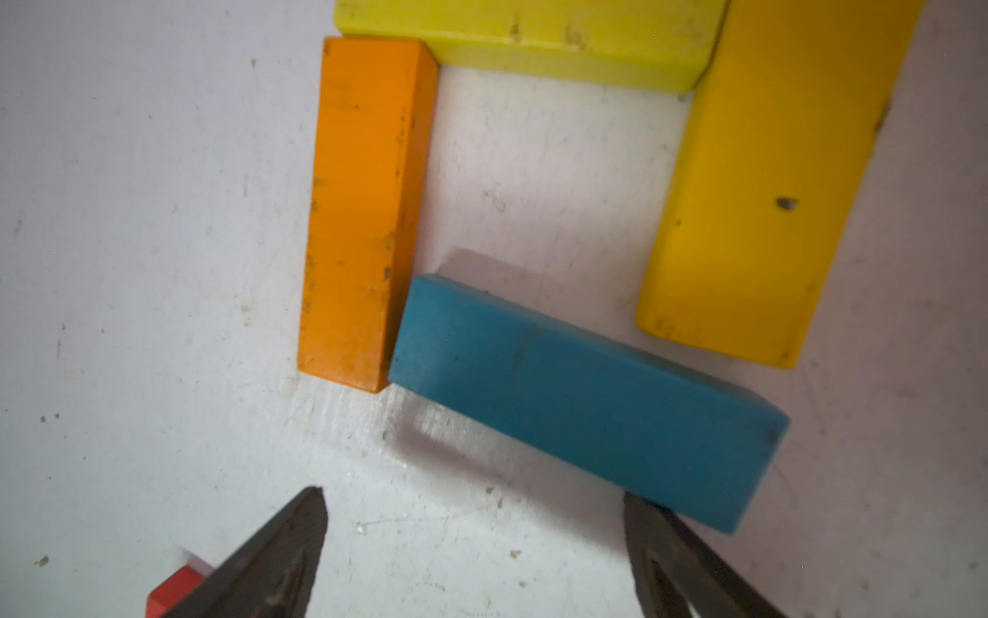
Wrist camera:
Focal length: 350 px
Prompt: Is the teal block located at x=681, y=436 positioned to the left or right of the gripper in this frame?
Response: right

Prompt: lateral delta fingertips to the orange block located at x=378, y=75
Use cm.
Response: left 2.8

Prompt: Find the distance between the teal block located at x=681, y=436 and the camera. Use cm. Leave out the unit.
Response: 8.0

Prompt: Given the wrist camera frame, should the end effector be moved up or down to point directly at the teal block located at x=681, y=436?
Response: up

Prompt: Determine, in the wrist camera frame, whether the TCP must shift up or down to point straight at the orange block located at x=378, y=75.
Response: up

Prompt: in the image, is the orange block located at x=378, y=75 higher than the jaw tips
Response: yes

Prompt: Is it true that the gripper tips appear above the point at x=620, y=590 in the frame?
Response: yes

